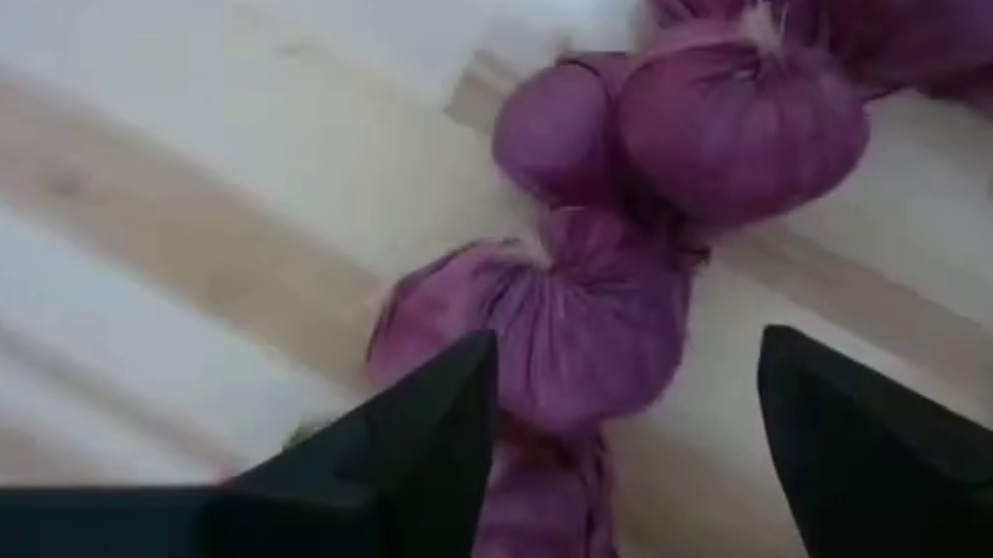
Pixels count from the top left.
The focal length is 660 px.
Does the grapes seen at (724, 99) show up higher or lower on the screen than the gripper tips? Higher.
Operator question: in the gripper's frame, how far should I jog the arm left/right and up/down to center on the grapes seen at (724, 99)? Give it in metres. 0.021 metres to the right and 0.036 metres up.
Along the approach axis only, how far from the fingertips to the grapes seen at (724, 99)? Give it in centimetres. 3.7 centimetres.
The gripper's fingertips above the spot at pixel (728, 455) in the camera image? Yes.
